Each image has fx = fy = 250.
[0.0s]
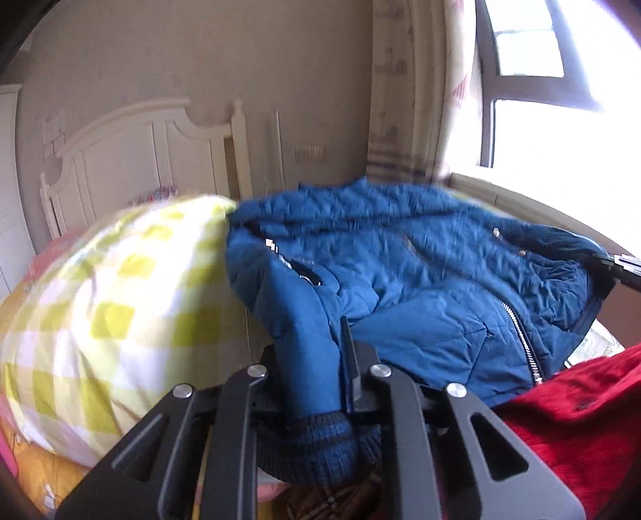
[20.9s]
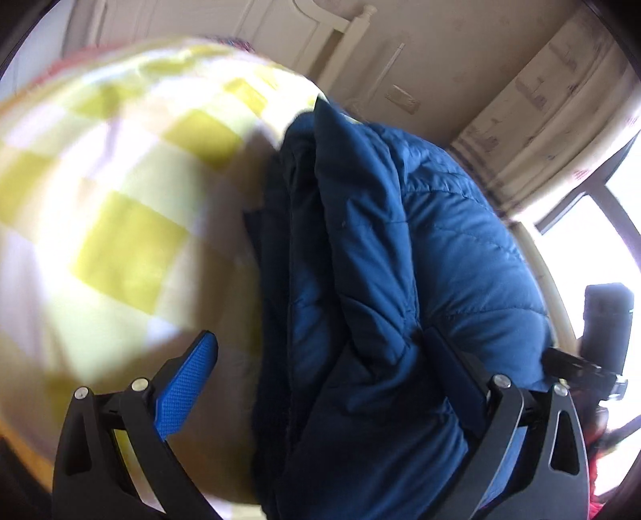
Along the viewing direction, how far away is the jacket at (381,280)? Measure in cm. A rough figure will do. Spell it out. Ten centimetres.
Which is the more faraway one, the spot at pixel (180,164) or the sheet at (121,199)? The spot at pixel (180,164).
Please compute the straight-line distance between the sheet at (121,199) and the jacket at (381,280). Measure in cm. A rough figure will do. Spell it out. Fourteen centimetres.
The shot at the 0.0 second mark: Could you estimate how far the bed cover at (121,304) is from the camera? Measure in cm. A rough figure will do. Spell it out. Twenty-four centimetres.
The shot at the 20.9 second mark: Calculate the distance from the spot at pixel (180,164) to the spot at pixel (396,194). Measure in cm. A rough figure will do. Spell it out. Thirteen centimetres.
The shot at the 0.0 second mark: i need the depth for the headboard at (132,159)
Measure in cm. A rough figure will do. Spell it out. Ninety-seven centimetres.
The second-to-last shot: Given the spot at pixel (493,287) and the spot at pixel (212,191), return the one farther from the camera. The spot at pixel (212,191).
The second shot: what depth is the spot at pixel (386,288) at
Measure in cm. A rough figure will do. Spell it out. Ten centimetres.
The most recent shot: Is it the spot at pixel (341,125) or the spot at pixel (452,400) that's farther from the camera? The spot at pixel (341,125).
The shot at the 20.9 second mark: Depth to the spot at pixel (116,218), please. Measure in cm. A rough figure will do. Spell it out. Ten centimetres.
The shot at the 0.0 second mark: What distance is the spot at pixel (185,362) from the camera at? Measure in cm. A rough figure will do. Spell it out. Twenty centimetres.
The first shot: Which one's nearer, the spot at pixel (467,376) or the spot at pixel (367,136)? The spot at pixel (467,376).
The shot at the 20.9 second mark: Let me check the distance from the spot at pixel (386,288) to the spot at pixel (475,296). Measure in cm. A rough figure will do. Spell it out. Six centimetres.
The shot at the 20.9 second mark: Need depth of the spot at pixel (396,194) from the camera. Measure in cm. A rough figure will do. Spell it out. Eleven centimetres.
